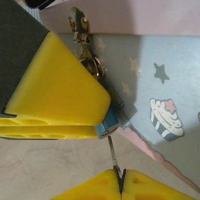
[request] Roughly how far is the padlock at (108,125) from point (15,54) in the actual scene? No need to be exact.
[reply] about 2 in
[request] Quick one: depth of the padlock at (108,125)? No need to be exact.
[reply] about 4 in
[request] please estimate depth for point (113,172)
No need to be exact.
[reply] about 3 in
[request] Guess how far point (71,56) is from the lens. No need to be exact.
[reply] about 4 in
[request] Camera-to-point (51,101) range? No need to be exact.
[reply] about 3 in
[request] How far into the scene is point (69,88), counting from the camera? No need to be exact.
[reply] about 3 in
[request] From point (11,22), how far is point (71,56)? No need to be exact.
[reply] about 1 in
